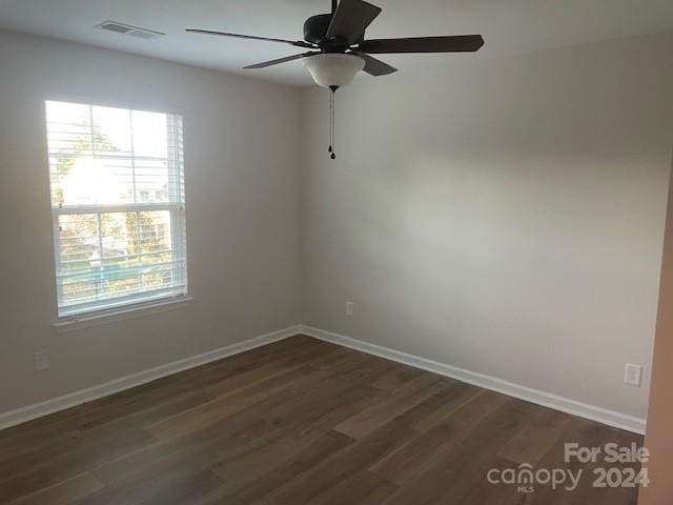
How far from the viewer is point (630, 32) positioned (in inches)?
113

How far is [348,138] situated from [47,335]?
8.98ft

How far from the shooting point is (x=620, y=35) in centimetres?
292

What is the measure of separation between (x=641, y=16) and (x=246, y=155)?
294 cm

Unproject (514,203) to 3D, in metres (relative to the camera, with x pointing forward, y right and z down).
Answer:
(3.50, 1.24, -0.34)

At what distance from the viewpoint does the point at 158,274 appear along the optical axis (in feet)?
12.7

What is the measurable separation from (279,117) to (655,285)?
10.5 feet

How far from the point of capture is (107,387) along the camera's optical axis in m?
3.58

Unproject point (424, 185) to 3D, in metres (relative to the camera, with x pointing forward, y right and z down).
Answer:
(3.96, 0.69, -0.52)

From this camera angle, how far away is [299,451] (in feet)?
9.37

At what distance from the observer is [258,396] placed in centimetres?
357

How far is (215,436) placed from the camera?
3.02 meters

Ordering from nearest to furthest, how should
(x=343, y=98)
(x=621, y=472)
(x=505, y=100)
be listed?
(x=621, y=472) → (x=505, y=100) → (x=343, y=98)

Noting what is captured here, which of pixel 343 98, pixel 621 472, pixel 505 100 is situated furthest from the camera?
pixel 343 98

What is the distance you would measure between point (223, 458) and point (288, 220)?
8.09 feet

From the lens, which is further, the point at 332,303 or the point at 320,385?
the point at 332,303

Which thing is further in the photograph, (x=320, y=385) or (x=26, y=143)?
(x=320, y=385)

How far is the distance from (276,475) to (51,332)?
70.3 inches

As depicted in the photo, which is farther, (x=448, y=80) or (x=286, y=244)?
(x=286, y=244)

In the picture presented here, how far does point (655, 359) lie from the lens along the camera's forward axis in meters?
2.00

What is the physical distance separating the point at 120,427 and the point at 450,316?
8.02 ft

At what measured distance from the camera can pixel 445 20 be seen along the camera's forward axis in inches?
106

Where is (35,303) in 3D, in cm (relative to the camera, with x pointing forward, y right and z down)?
(318, -190, 32)
